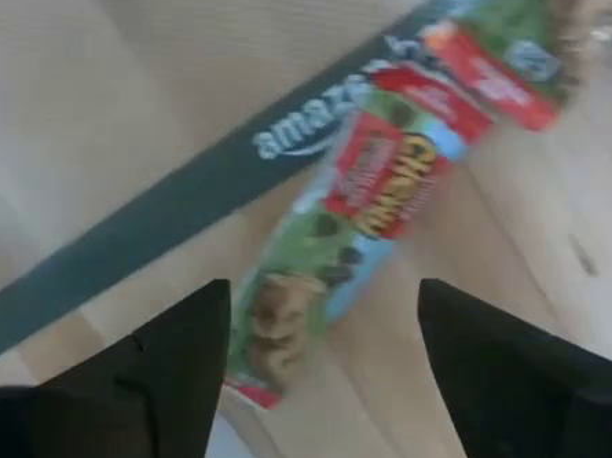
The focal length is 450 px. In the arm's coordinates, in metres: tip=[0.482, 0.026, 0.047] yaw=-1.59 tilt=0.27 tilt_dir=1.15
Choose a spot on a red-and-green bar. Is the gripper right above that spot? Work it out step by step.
Red-and-green bar: at (372, 195)
Going straight down, the gripper lands at: (342, 255)
Error right in the image ≈ 0.008 m
Error up in the image ≈ 0.019 m
Image right, in the arm's axes = (cos(yaw), sin(yaw)) = (cos(-1.59), sin(-1.59)) = (-0.019, -1.000)
Image up, in the arm's axes = (-sin(yaw), cos(yaw)) = (1.000, -0.019)
Move = error right × image right + error up × image up = 0.008 × (-0.019, -1.000) + 0.019 × (1.000, -0.019) = (0.019, -0.008) m
Goal = tip + move = (0.482, 0.026) + (0.019, -0.008) = (0.501, 0.018) m
Distance to move = √(0.019² + (-0.008)²) = 0.021 m
Lined up (within 0.02 m)? 0.021 ≥ 0.02, so no
